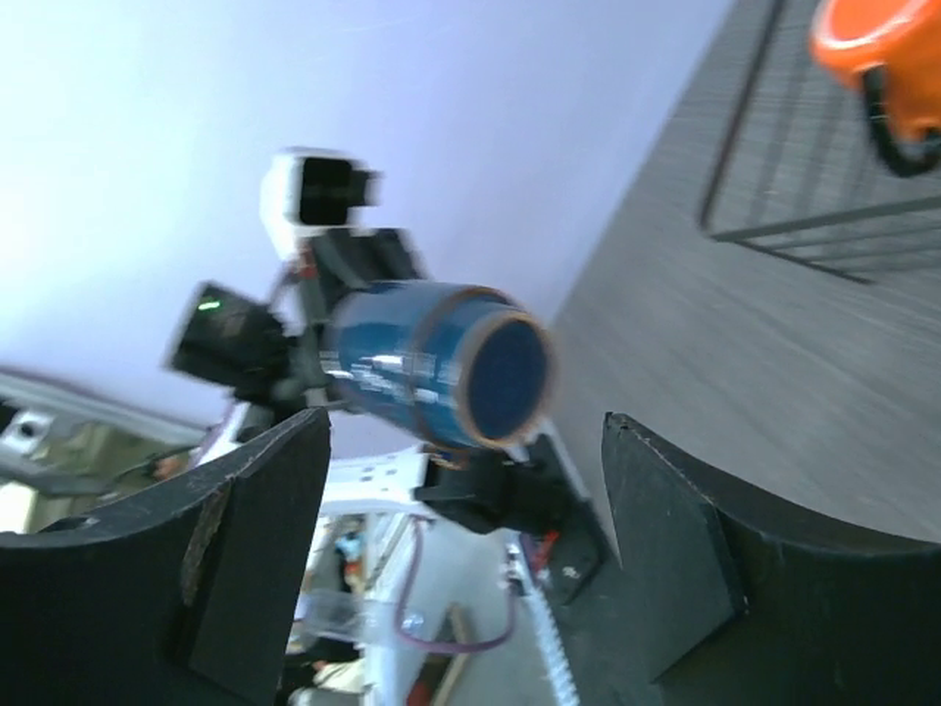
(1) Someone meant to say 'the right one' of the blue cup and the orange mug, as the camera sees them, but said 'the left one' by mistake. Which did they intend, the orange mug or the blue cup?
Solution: the orange mug
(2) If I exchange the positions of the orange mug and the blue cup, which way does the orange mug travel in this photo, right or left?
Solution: left
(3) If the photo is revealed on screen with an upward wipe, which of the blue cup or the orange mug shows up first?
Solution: the blue cup
